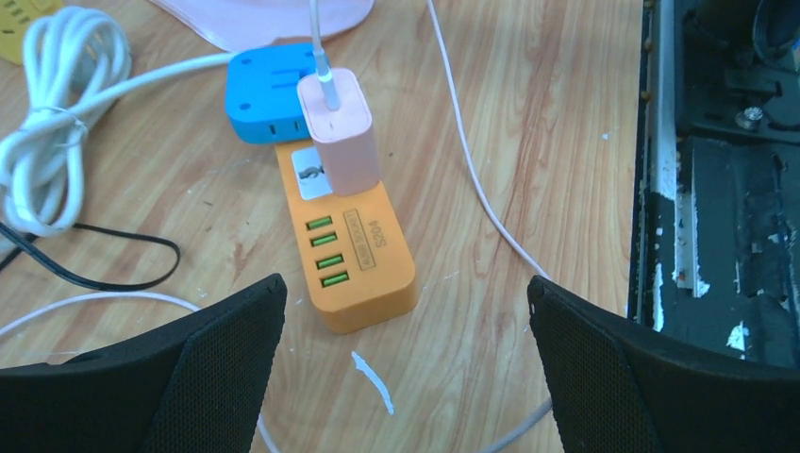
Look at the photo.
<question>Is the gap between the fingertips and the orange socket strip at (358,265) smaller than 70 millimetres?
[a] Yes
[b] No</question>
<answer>[a]</answer>
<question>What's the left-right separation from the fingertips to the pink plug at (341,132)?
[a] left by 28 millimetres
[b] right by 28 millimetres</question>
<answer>[a]</answer>
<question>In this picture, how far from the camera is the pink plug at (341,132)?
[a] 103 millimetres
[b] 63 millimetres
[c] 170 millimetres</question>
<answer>[c]</answer>
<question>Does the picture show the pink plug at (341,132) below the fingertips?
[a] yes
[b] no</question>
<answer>[b]</answer>
